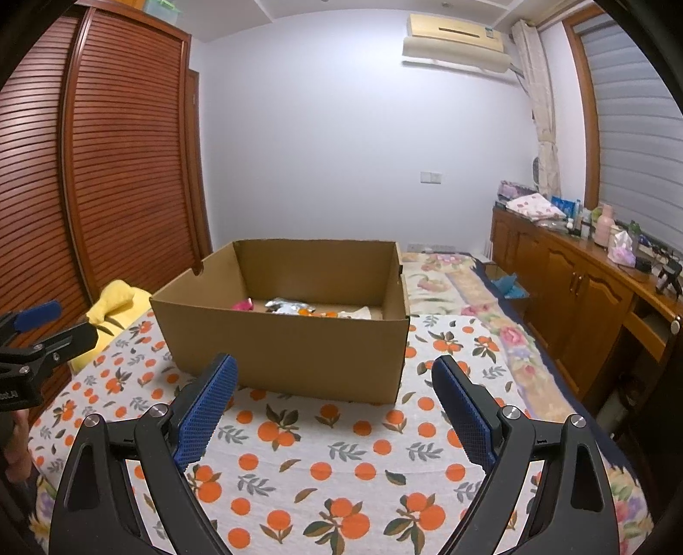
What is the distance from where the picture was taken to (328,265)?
46.6cm

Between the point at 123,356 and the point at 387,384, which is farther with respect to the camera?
the point at 123,356

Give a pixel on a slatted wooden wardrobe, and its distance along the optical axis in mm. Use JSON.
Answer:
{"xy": [126, 169], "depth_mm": 713}

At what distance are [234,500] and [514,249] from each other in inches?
82.44

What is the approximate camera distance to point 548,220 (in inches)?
51.03

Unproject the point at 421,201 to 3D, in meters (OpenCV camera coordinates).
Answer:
(0.650, -0.621, 2.035)

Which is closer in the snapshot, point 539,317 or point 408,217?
point 539,317

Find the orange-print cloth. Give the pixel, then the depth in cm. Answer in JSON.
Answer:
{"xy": [341, 467], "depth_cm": 20.8}

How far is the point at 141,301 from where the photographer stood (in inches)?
25.29

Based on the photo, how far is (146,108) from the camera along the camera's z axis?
729 millimetres

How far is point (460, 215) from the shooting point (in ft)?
6.715

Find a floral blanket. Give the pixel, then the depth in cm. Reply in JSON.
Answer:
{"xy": [454, 277], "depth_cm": 122.5}

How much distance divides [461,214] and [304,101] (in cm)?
158.9

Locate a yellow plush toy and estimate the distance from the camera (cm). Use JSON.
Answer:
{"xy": [115, 309], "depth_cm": 55.8}

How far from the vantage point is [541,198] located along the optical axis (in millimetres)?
1456

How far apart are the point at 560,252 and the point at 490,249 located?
96.7cm

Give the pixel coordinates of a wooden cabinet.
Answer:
(570, 281)

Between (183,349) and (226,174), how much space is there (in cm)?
217.3

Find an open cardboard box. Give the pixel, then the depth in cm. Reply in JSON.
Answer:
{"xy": [290, 350], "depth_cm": 25.8}

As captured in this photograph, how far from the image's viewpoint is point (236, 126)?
1863 millimetres

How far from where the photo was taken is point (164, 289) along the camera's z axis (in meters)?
0.295

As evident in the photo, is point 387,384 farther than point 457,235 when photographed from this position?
No

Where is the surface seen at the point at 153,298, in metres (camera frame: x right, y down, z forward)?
(-0.236, 0.026, 0.273)
